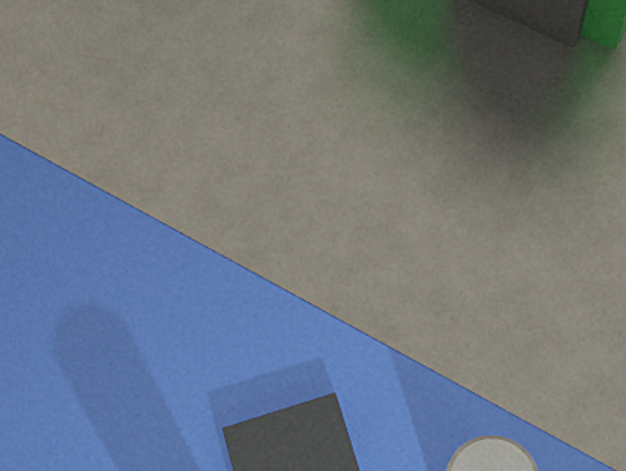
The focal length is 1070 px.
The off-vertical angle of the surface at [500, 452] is 90 degrees.
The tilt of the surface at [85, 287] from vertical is 90 degrees.
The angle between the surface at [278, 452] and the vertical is 90 degrees.
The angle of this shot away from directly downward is 26 degrees.
